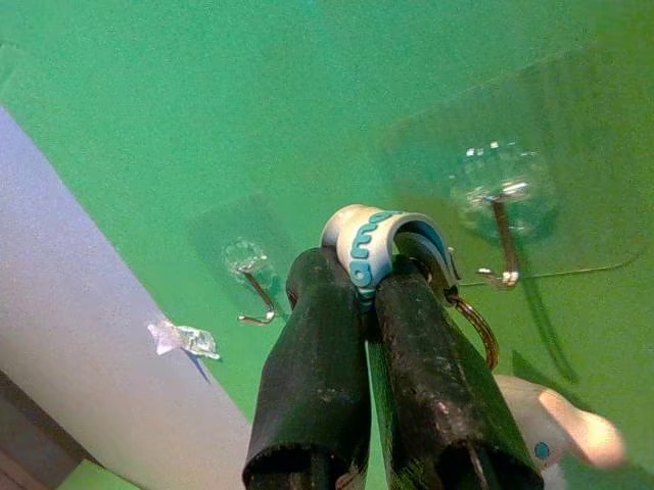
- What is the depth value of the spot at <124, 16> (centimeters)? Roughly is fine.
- 16 centimeters.
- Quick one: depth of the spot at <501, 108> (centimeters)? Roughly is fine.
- 11 centimeters.
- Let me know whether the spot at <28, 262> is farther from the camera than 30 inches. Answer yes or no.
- No.
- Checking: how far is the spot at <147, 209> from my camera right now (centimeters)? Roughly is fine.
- 22 centimeters.
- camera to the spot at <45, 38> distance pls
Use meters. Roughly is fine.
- 0.18 meters.
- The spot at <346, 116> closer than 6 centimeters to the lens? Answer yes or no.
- No.
